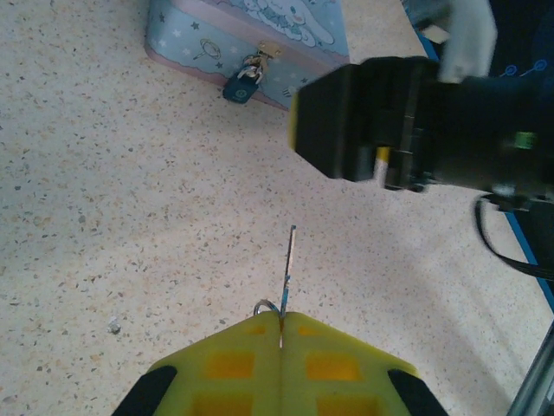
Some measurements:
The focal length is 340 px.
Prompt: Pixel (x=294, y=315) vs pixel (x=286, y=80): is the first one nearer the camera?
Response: Yes.

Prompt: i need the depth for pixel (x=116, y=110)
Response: 10.0 inches.

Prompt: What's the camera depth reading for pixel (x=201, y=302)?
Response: 9.5 inches.

